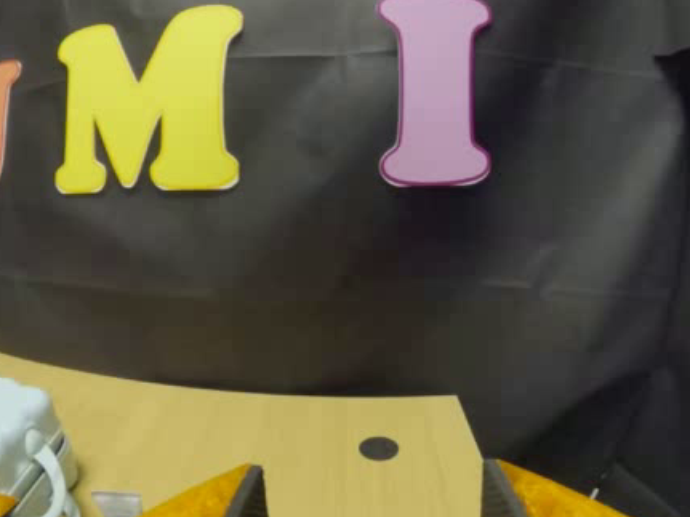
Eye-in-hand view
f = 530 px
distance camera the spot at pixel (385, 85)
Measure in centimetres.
About 69.2 cm.
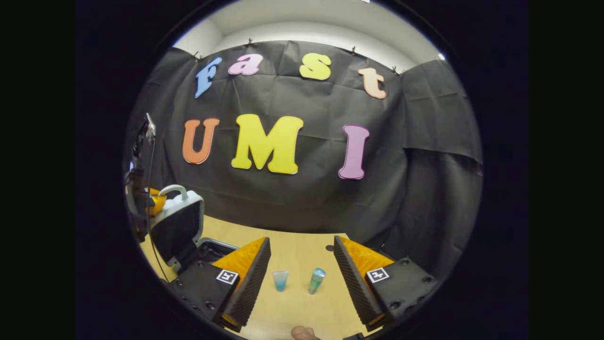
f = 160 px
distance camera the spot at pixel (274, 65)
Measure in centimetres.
About 69.7 cm.
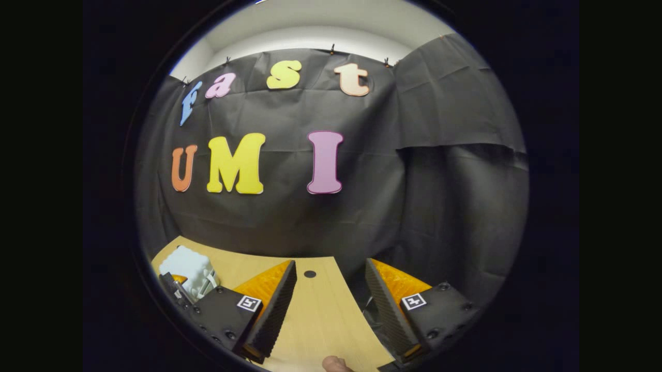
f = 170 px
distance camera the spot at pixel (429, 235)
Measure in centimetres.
About 71.1 cm.
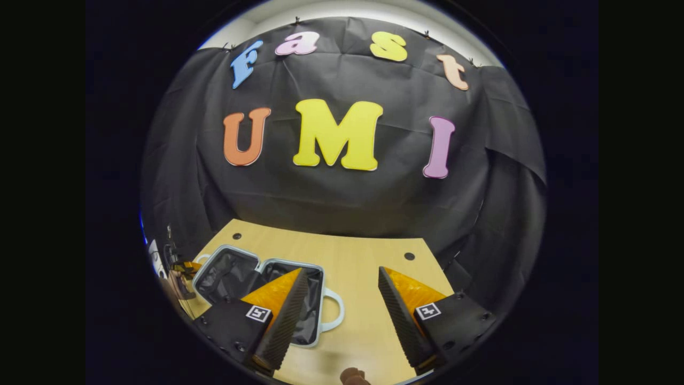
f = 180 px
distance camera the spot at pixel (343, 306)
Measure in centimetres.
About 39.2 cm.
